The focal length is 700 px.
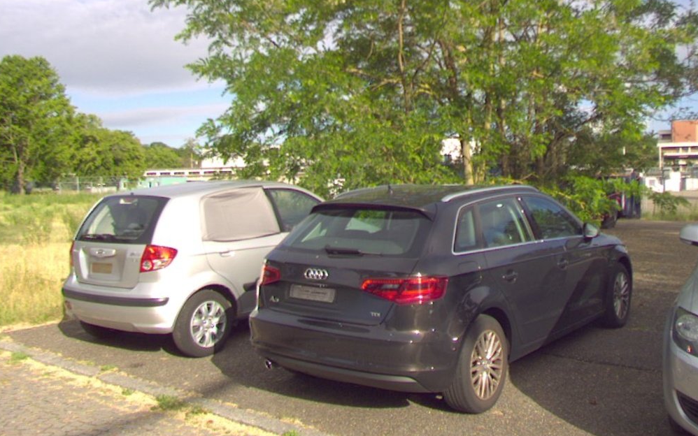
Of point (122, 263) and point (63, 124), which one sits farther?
point (63, 124)

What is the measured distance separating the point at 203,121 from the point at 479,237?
25.0ft

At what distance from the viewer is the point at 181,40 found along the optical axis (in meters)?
10.4

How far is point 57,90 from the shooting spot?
5911 cm

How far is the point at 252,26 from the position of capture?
36.1ft

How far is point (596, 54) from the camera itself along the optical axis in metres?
10.7

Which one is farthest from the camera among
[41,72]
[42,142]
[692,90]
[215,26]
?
[41,72]

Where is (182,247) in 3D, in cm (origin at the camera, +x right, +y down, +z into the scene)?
(-138, 24, 600)

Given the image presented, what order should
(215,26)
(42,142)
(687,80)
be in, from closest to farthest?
(215,26) → (687,80) → (42,142)

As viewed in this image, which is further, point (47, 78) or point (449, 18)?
point (47, 78)

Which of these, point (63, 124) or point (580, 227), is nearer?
point (580, 227)

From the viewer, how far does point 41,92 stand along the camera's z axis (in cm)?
5577

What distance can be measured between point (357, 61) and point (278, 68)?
2.92m

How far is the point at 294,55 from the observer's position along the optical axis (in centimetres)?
1015

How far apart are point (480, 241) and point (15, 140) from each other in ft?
194

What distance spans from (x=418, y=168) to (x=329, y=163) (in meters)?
1.29

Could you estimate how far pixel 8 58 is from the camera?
5619 cm

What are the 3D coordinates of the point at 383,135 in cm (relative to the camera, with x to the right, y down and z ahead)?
(48, -109, 942)

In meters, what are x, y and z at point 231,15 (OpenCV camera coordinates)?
(-1.72, -2.90, 10.20)

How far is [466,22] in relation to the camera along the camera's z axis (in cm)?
988

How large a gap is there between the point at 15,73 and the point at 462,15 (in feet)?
180

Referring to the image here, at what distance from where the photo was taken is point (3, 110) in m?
56.5

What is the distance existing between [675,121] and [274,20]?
8242mm
